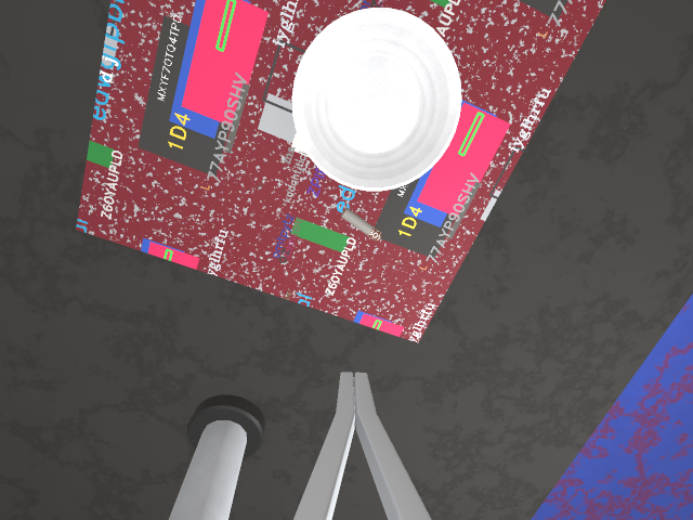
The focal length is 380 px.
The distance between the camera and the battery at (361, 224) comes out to 37.1 centimetres.
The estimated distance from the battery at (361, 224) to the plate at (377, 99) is 11.3 centimetres.
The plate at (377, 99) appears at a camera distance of 33.6 centimetres.
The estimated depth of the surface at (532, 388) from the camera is 46.8 centimetres.
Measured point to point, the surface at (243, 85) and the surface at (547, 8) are 26.3 centimetres apart.
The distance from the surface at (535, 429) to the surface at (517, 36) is 45.2 centimetres.
